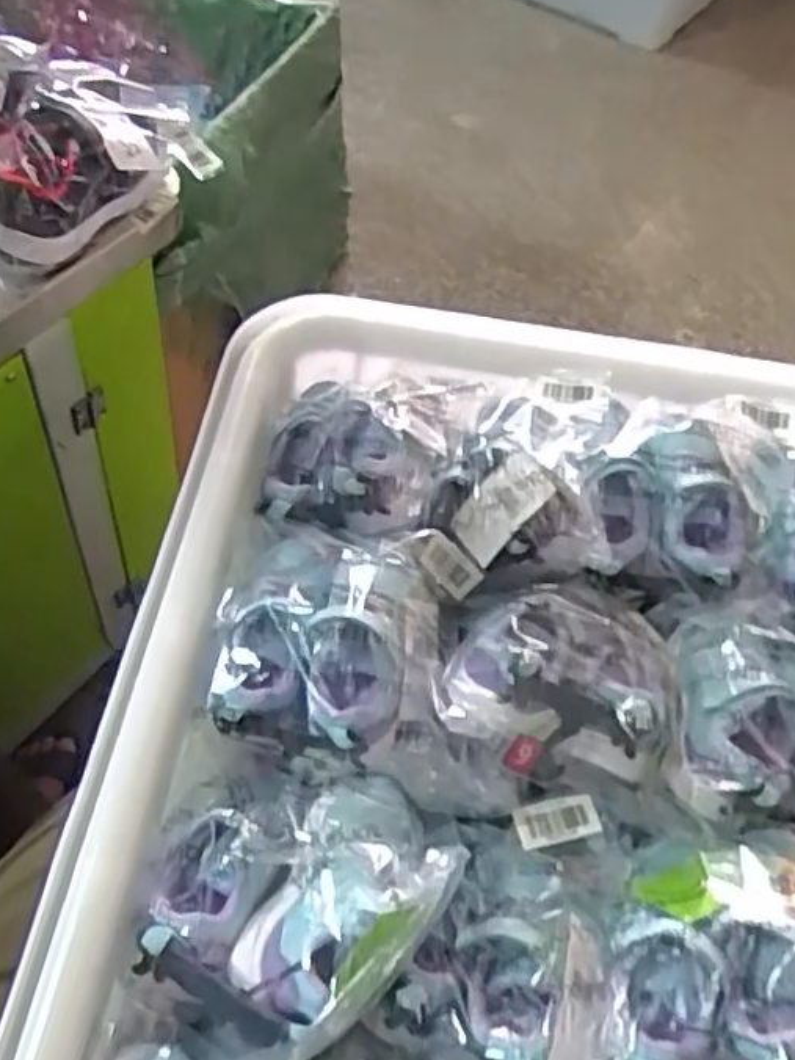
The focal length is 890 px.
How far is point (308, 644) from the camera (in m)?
0.57
